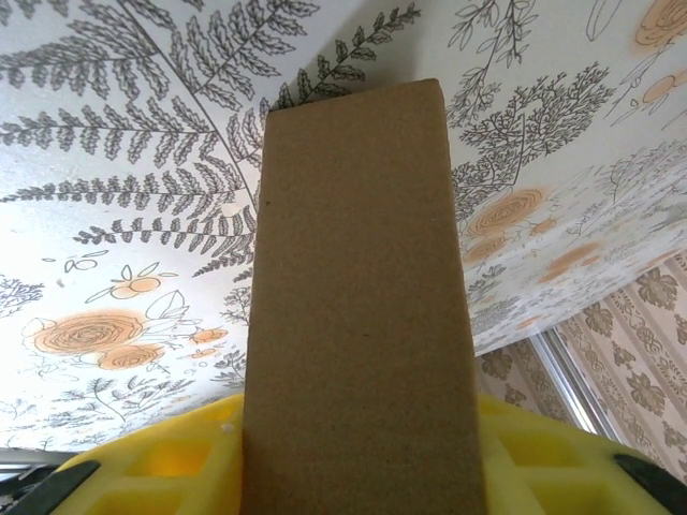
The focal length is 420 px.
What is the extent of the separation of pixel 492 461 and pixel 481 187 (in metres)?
0.131

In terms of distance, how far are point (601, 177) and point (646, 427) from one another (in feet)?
2.270

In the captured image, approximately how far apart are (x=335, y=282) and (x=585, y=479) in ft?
0.159

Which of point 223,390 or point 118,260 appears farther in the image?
point 223,390

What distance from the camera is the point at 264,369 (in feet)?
0.249

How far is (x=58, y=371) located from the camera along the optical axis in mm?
189

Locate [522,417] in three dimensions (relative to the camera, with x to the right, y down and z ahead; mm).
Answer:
(32, 29, 75)

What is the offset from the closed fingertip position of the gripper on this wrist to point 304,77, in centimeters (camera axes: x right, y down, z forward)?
(-1.2, -7.5, 0.1)

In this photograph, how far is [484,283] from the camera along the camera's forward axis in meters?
0.319

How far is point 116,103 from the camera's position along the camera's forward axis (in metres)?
0.084

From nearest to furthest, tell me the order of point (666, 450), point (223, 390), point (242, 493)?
point (242, 493) < point (223, 390) < point (666, 450)

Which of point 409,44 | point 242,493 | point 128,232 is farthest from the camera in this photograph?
point 128,232

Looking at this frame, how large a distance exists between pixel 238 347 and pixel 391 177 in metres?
0.195

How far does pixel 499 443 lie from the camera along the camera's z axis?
0.068 m

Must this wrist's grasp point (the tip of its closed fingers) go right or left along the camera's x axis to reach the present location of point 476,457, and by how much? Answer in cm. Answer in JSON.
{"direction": "right", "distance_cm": 1.8}

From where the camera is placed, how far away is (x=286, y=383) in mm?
74

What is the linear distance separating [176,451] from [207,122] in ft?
0.227

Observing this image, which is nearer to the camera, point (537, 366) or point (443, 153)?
point (443, 153)

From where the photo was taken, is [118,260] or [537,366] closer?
[118,260]

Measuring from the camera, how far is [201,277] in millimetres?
159

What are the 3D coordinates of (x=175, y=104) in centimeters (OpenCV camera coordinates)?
(-3.7, -3.3, 8.9)

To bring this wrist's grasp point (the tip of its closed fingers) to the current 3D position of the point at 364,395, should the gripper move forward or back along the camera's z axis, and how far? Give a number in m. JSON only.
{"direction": "back", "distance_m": 0.023}

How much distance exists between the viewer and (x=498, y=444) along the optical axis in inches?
2.66

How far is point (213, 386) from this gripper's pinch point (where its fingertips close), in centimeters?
24.7

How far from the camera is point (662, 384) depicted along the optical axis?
64.0 cm

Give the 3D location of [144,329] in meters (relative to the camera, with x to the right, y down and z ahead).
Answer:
(-0.089, 0.031, 0.182)

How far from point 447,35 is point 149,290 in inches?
5.06
